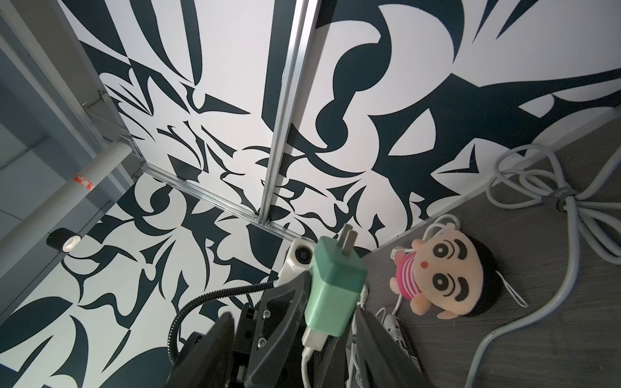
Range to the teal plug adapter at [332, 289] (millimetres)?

Approximately 124 millimetres.

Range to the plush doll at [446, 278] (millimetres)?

Approximately 303 millimetres.

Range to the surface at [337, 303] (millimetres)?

Approximately 126 millimetres.

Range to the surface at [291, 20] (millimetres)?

Approximately 341 millimetres.

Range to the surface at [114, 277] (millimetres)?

Approximately 705 millimetres.

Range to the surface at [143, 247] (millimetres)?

Approximately 763 millimetres.

